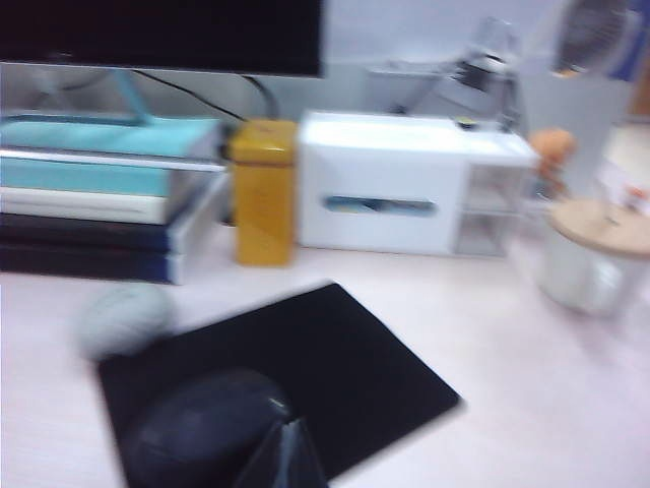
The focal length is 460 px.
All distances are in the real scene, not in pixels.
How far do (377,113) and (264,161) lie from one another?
0.25 meters

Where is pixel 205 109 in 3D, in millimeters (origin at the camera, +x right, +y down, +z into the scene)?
(-173, -184, 639)

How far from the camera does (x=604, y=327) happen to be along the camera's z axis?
1.378 feet

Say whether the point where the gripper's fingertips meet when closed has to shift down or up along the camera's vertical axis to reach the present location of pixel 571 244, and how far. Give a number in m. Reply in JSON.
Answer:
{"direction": "up", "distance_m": 0.035}

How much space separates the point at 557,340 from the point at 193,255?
357 mm

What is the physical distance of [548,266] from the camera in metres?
0.45

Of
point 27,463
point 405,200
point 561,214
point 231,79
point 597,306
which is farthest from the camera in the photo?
point 231,79

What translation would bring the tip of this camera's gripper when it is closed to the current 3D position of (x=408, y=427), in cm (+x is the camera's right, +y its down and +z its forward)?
(6.2, 9.0, 22.2)

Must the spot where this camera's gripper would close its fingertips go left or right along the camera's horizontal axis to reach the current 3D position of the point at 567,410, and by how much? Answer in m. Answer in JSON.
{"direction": "right", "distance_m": 0.181}

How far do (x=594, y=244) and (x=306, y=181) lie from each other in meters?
0.27

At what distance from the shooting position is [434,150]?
1.504 ft

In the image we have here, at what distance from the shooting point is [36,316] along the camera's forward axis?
404mm

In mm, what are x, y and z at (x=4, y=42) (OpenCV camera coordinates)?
(-326, -200, 460)

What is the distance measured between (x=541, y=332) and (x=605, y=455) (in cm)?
12.3

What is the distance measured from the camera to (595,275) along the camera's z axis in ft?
1.32

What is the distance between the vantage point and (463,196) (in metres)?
0.48

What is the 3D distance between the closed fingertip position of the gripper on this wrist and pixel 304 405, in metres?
0.25

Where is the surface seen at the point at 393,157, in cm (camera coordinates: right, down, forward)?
(6.3, -8.6, 46.2)

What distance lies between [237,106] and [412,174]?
0.29 m

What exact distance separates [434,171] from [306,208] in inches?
5.48

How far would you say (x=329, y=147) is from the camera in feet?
1.51

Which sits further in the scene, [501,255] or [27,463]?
[501,255]

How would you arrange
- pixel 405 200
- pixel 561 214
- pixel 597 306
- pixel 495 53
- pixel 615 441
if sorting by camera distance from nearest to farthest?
pixel 615 441 < pixel 597 306 < pixel 561 214 < pixel 405 200 < pixel 495 53

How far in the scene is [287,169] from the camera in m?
0.43

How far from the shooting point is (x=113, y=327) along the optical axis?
13.24 inches

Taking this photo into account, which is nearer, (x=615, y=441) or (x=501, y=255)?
(x=615, y=441)

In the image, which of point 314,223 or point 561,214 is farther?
point 314,223
